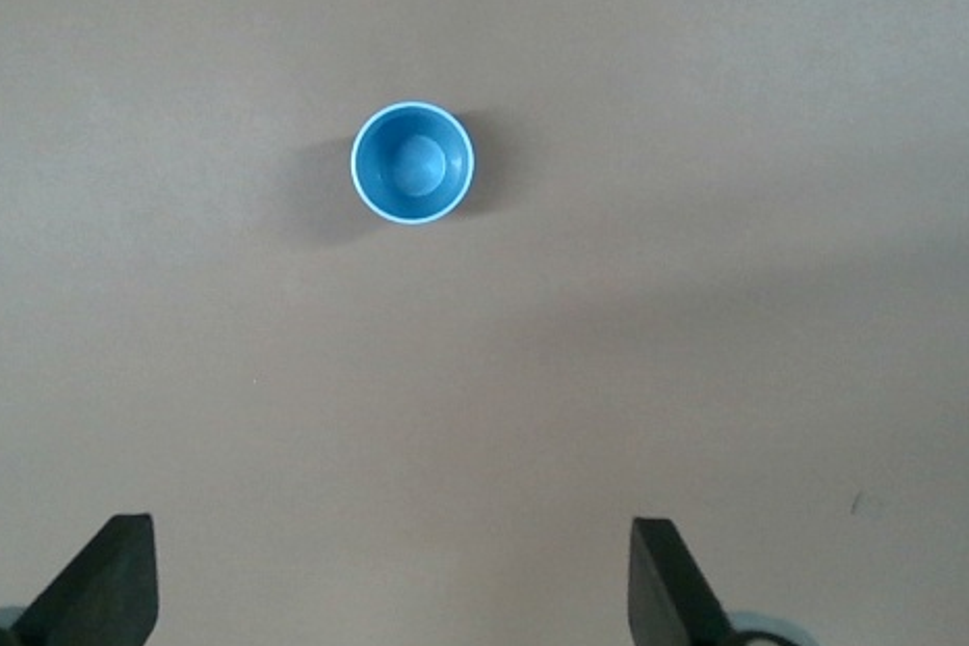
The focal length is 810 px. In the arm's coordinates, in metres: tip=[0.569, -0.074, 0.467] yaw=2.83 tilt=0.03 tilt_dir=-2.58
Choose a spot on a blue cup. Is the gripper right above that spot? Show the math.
Blue cup: at (410, 163)
Where the gripper would land: (418, 305)
Offset right in the image ~ -0.002 m
Offset up in the image ~ 0.108 m
Image right, in the arm's axes = (cos(yaw), sin(yaw)) = (cos(2.83), sin(2.83)) = (-0.952, 0.307)
Image up, in the arm's axes = (-sin(yaw), cos(yaw)) = (-0.307, -0.952)
Move = offset right * image right + offset up * image up = -0.002 * (-0.952, 0.307) + 0.108 * (-0.307, -0.952) = (-0.031, -0.103) m
New position = tip + move = (0.569, -0.074) + (-0.031, -0.103) = (0.538, -0.177) m
Distance to move = sqrt((-0.031)**2 + (-0.103)**2) = 0.108 m
Lined up (within 0.02 m)? 0.108 >= 0.02, so no
